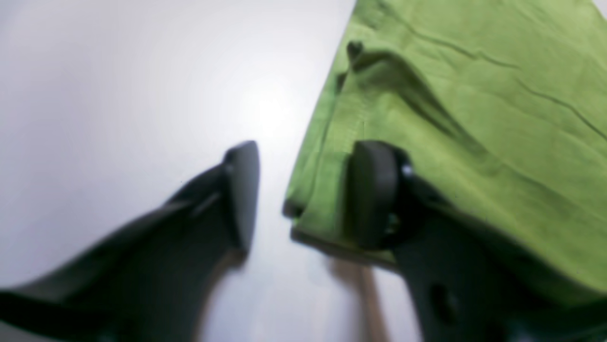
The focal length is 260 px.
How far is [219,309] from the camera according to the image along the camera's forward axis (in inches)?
4.03

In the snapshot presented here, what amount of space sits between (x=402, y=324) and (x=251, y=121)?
0.116m

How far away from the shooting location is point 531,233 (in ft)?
0.448

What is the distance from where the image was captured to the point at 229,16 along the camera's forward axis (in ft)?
0.442

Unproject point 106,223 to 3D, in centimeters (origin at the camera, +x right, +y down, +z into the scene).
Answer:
(-8.1, 2.0, 10.2)

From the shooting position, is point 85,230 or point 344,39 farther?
point 344,39

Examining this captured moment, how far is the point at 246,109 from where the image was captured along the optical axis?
4.88 inches

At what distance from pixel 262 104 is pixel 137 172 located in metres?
0.062

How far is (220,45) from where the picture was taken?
13.0cm

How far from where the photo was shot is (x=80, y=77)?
0.114m

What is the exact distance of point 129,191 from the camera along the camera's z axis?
0.106 m

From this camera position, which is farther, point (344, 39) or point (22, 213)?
point (344, 39)

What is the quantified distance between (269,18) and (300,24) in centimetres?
1.7

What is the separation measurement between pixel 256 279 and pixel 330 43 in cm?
12.5

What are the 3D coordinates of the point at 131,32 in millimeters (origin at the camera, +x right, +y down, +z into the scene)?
(-85, -68, 123)

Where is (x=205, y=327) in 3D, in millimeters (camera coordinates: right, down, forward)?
(-41, 60, 101)

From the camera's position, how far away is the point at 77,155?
4.17 inches

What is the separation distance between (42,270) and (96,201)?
0.030 m

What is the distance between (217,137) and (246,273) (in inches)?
2.41

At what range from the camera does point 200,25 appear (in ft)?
0.427
